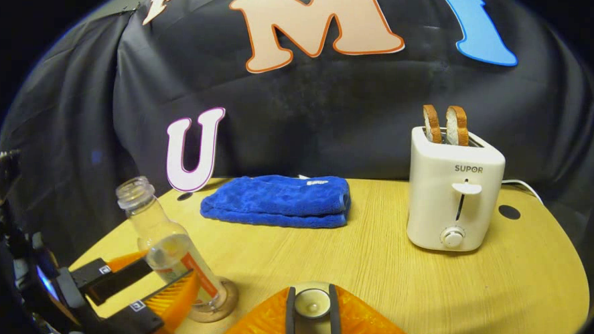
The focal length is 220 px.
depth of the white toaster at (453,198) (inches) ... 8.0
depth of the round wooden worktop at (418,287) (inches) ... 7.4
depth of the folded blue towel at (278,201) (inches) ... 17.1
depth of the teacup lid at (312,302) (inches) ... 4.5
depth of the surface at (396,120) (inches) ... 18.4
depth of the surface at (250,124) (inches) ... 24.7
